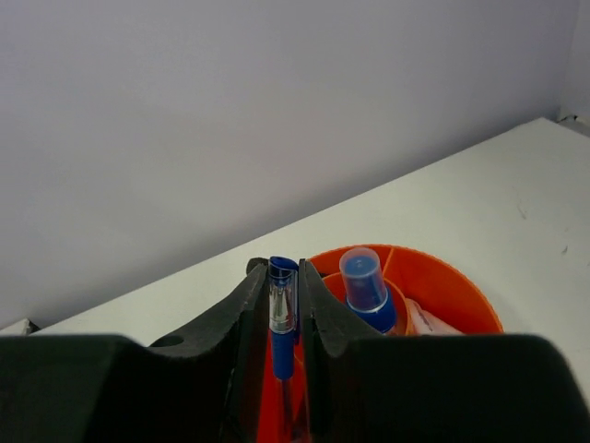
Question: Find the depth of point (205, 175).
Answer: 0.40 m

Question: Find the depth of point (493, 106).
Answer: 0.46 m

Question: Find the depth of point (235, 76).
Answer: 0.35 m

